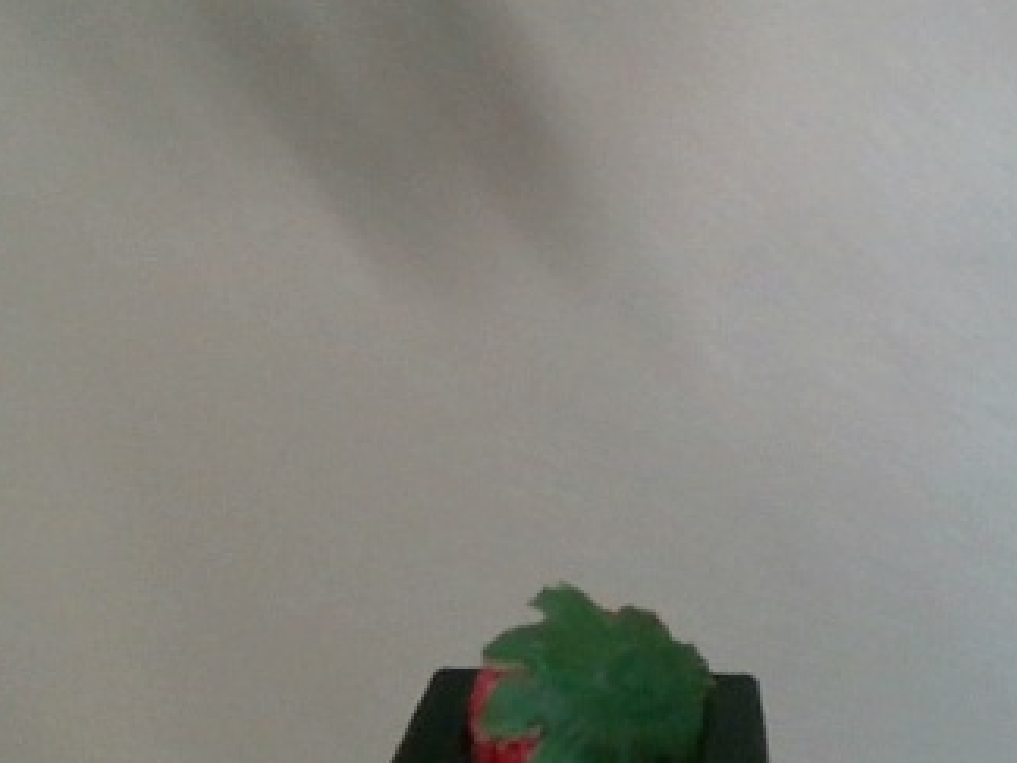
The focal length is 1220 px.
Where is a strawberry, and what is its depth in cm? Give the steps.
Location: (585, 695)
Opposite edges: (471, 722), (698, 752)
Size in the image = √((698 − 471)² + (752 − 722)²) = 229 px
Real size ≈ 2.6 cm
Distance = focal length × real size ÷ size in the image = 1220 × 2.6 ÷ 229 = 13.9 cm
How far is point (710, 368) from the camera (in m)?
0.26
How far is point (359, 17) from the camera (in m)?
0.23
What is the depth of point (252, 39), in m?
0.23
